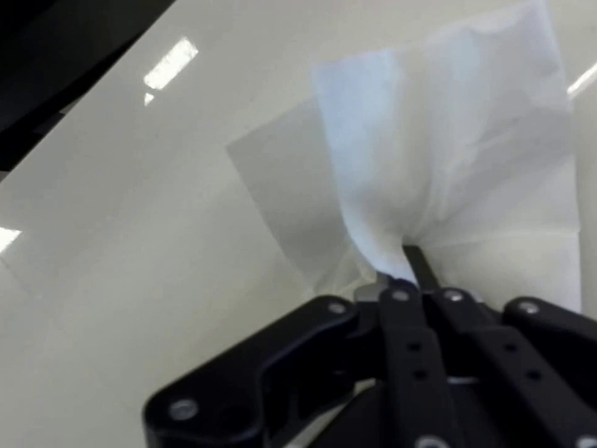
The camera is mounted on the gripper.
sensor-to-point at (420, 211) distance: 0.164 meters
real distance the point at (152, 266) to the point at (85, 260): 0.029 meters
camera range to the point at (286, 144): 0.181 meters
